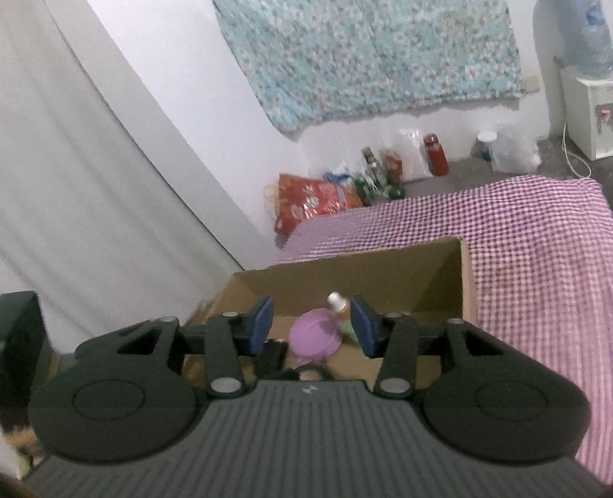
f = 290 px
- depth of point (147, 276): 111 cm
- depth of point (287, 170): 145 cm
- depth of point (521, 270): 29 cm
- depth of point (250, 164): 124 cm
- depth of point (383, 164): 141 cm
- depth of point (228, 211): 117 cm
